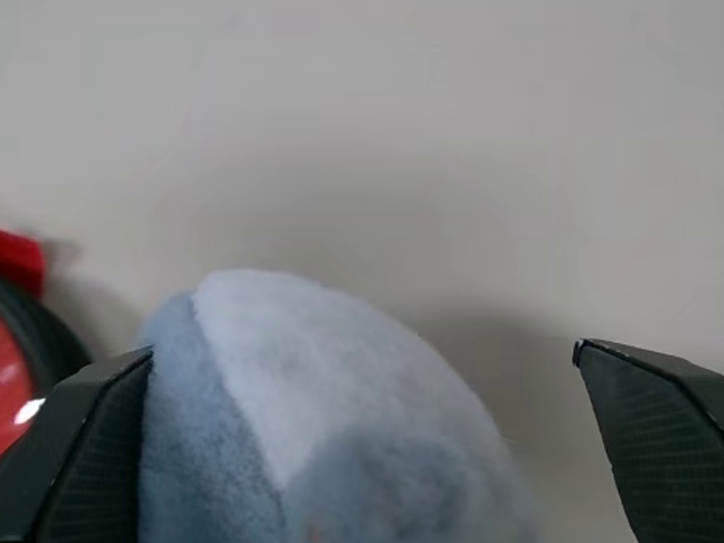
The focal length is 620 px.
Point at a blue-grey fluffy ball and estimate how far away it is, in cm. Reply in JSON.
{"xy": [319, 436], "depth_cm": 7.6}
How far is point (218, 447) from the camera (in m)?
0.079
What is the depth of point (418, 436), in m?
0.078
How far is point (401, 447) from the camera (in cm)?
7.6
